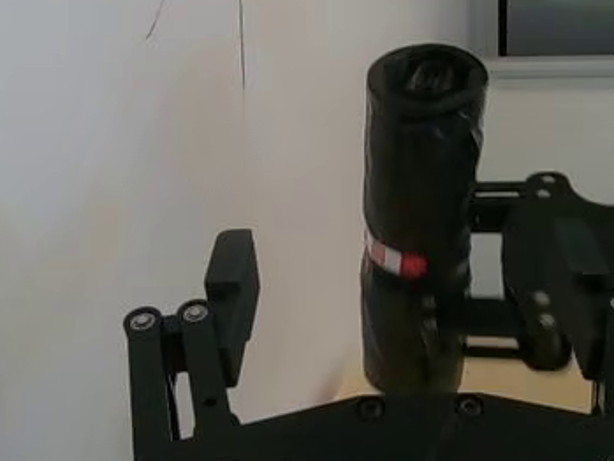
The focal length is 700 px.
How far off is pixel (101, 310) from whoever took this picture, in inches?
approximately 10.5 inches
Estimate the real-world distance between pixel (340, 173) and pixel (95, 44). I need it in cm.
approximately 27.4 centimetres
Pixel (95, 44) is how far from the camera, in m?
approximately 0.245 metres
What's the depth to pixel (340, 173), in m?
approximately 0.501 metres
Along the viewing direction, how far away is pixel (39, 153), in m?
approximately 0.228 metres
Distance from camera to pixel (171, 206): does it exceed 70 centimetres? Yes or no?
no
